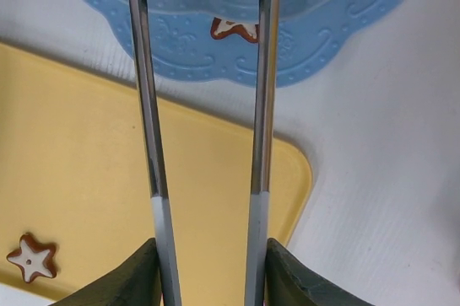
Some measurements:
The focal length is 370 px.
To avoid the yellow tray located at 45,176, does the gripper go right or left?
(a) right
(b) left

(a)

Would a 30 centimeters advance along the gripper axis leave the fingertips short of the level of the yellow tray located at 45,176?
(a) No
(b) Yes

(a)

